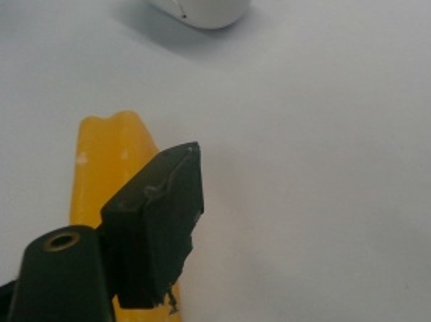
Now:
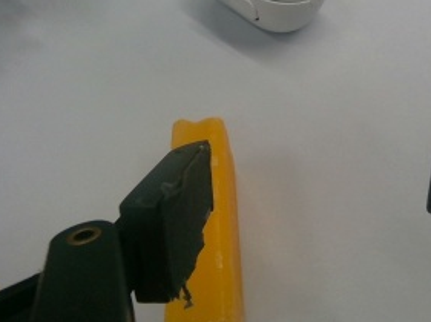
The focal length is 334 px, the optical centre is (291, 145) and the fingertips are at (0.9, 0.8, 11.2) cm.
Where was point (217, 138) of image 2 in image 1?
[128, 131]
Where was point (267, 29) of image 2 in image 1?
[198, 27]
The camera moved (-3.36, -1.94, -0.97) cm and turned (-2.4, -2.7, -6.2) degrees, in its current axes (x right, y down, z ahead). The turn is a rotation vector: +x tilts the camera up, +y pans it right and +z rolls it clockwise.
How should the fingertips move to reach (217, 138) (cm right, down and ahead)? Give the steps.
In image 1: (128, 131)
Lens distortion: small
Without the rotation = (128, 131) rotated by (2.4, 2.7, 6.2) degrees = (150, 101)
Disparity in x = 150 - 217 = -67 px
Pixels from centre = 150 - 291 = -141 px
Depth = (focal length * move right - pixels from centre * move ahead) / disparity = (334 * (-3.36) - (-141) * (-0.97)) / (-67) = (-1122.24 - 136.77) / (-67) = -1259.01 / (-67) = 18.8 cm
Right of the camera = (x - centre x) * depth / focal length = (217 - 291) * 18.8 / 334 = -4.2 cm
Down from the camera = (y - centre y) * depth / focal length = (138 - 145) * 18.8 / 334 = -0.4 cm
From the fingertips = (right, down, depth) - fingertips = (-4.2, -0.4, 18.8) - (0.9, 0.8, 11.2) = (-5.1, -1.2, 7.6) cm
Between the fingers? no
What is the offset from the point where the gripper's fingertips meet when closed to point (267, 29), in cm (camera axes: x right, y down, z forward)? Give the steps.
In image 1: (198, 27)
Lens distortion: small
Without the rotation = (198, 27) rotated by (2.4, 2.7, 6.2) degrees = (227, 4)
Disparity in x = 227 - 267 = -40 px
Pixels from centre = 227 - 291 = -64 px
Depth = (focal length * move right - pixels from centre * move ahead) / disparity = (334 * (-3.36) - (-64) * (-0.97)) / (-40) = (-1122.24 - 62.08) / (-40) = -1184.32 / (-40) = 29.6 cm
Right of the camera = (x - centre x) * depth / focal length = (267 - 291) * 29.6 / 334 = -2.1 cm
Down from the camera = (y - centre y) * depth / focal length = (29 - 145) * 29.6 / 334 = -10.3 cm
From the fingertips = (right, down, depth) - fingertips = (-2.1, -10.3, 29.6) - (0.9, 0.8, 11.2) = (-3.0, -11.1, 18.4) cm
Between the fingers? no
